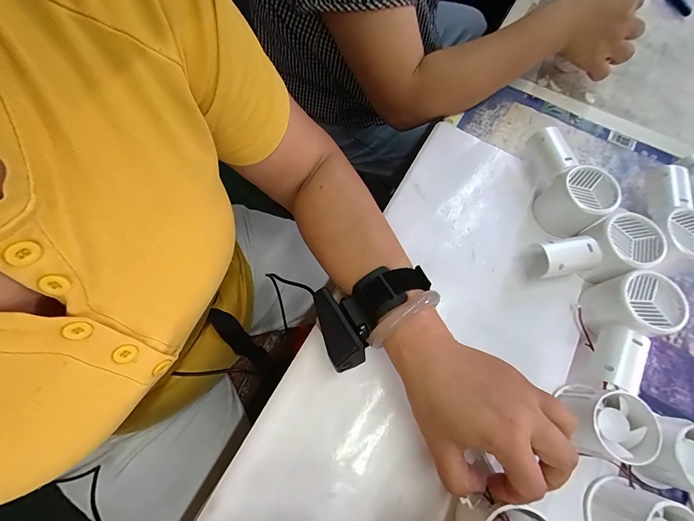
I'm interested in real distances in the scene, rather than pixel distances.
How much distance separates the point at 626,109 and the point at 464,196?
256mm

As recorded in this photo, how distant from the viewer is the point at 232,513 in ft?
0.838

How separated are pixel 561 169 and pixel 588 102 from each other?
18.4 centimetres

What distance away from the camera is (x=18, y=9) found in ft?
0.415

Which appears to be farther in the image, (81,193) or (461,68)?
(461,68)

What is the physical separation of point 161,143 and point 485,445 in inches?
10.68

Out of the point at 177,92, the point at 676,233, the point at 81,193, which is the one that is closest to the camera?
the point at 81,193

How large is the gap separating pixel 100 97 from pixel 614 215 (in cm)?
40.8

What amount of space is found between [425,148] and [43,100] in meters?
0.350

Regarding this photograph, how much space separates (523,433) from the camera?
205 mm

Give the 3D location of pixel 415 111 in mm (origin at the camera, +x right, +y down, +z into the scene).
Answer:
(84, -181, 392)

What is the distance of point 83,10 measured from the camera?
14.0cm

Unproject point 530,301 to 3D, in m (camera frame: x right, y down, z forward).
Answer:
(0.187, 0.042, 0.329)

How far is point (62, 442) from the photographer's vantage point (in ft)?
0.609

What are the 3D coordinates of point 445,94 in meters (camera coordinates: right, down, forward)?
(0.117, -0.196, 0.381)

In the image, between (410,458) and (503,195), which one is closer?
(410,458)

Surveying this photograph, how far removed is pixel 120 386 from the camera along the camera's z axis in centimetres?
20.5

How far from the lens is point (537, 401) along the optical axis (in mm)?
223

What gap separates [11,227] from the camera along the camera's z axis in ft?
0.457

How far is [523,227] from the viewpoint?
35.9 centimetres

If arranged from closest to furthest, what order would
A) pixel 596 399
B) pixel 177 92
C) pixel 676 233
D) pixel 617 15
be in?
1. pixel 177 92
2. pixel 596 399
3. pixel 676 233
4. pixel 617 15

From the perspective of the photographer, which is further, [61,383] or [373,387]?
[373,387]

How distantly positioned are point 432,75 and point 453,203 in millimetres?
151
